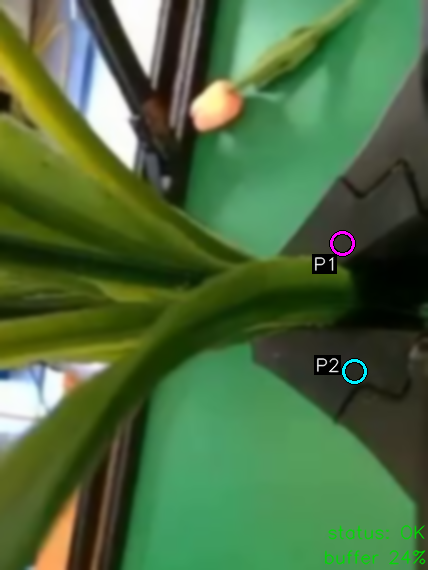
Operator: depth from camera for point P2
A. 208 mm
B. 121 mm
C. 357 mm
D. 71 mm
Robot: D
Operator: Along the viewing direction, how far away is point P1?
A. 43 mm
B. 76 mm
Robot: B
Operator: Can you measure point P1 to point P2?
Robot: 15 mm
